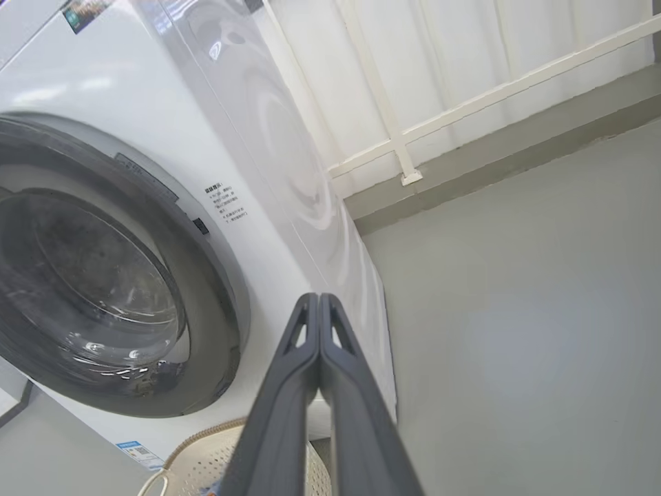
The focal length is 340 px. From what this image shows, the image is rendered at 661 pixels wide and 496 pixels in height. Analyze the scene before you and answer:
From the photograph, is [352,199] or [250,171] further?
[352,199]

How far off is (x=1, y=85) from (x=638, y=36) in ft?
4.771

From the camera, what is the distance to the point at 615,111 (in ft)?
3.231

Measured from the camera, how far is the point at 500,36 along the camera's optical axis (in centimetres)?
103.8

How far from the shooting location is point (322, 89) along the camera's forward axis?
1.151 m

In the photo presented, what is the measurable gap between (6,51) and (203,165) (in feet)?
0.762

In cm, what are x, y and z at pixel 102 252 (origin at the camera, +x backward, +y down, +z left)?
(-48.9, 0.7, 34.1)

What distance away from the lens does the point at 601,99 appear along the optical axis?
1.079 m

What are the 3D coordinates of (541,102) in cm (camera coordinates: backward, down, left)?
(-120.1, -49.5, -71.9)

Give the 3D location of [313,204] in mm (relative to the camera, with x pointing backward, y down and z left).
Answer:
(-574, -73, 28)

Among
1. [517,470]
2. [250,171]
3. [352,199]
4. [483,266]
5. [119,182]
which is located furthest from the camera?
[352,199]

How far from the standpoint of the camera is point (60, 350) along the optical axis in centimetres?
52.4

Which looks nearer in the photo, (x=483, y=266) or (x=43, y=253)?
(x=43, y=253)

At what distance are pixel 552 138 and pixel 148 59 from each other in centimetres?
110.4

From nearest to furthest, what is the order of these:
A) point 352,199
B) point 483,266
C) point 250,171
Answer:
point 250,171
point 483,266
point 352,199

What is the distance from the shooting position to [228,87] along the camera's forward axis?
16.10 inches

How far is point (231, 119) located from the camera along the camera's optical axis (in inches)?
15.27

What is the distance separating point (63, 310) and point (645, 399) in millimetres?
866

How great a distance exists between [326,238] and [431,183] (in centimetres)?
70.1

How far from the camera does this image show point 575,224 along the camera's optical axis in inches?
31.61

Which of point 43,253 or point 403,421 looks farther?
point 403,421

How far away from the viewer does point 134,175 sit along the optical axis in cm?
34.4

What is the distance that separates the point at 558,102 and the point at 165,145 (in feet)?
4.349
